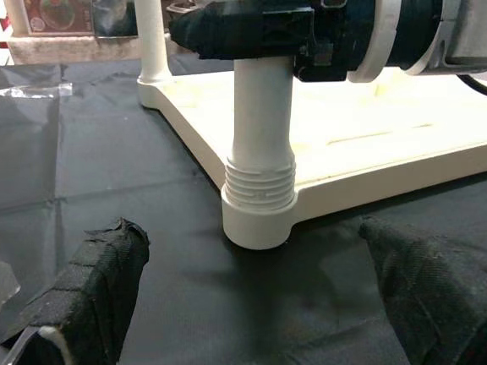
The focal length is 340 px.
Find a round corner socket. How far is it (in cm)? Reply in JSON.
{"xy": [254, 230], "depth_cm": 24.8}
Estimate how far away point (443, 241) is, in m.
0.08
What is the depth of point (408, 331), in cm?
8.0
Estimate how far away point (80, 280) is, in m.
0.07
